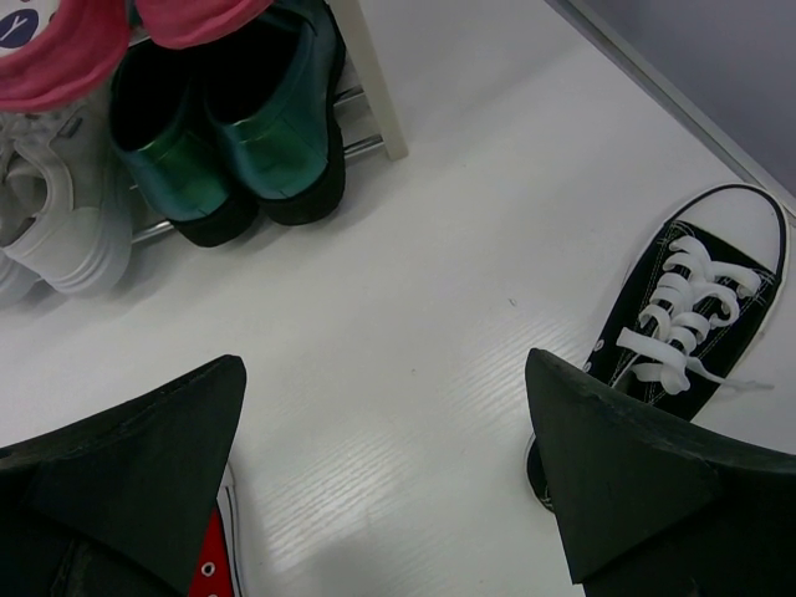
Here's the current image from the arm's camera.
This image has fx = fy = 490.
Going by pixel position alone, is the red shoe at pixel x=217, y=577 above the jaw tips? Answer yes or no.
no
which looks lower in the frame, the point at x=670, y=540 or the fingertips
the point at x=670, y=540
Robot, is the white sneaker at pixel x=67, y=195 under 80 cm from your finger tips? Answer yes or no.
yes
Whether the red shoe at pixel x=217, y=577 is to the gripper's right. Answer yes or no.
no
